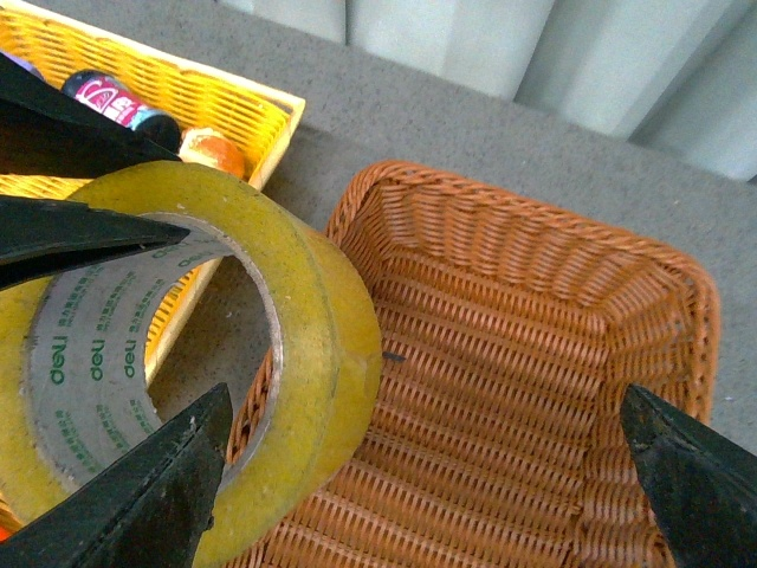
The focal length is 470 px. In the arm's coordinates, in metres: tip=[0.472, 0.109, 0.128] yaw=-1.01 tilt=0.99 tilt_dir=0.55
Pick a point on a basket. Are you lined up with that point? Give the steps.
Basket: at (521, 392)
Going straight down, the gripper lands at: (381, 480)
Offset right in the picture ≈ 0.094 m
Offset up in the picture ≈ 0.057 m
Picture right, in the arm's axes = (cos(yaw), sin(yaw)) = (cos(-1.01), sin(-1.01)) = (0.532, -0.847)
Picture up, in the arm's axes = (-sin(yaw), cos(yaw)) = (0.847, 0.532)
Move = offset right · picture right + offset up · picture up = 0.094 · (0.532, -0.847) + 0.057 · (0.847, 0.532) = (0.098, -0.049) m
New position = tip + move = (0.472, 0.109) + (0.098, -0.049) = (0.570, 0.060) m
Length of the move = √(0.098² + (-0.049)²) = 0.110 m
Lined up (within 0.02 m)? 0.110 ≥ 0.02, so no
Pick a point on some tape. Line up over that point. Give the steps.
Tape: at (191, 343)
Going straight down, the gripper lands at: (381, 480)
Offset right in the picture ≈ -0.134 m
Offset up in the picture ≈ 0.087 m
Picture right, in the arm's axes = (cos(yaw), sin(yaw)) = (cos(-1.01), sin(-1.01)) = (0.532, -0.847)
Picture up, in the arm's axes = (-sin(yaw), cos(yaw)) = (0.847, 0.532)
Move = offset right · picture right + offset up · picture up = -0.134 · (0.532, -0.847) + 0.087 · (0.847, 0.532) = (0.002, 0.160) m
New position = tip + move = (0.472, 0.109) + (0.002, 0.160) = (0.474, 0.269) m
Length of the move = √(0.002² + 0.160²) = 0.160 m
Lined up before moving (within 0.02 m)? 0.160 ≥ 0.02, so no
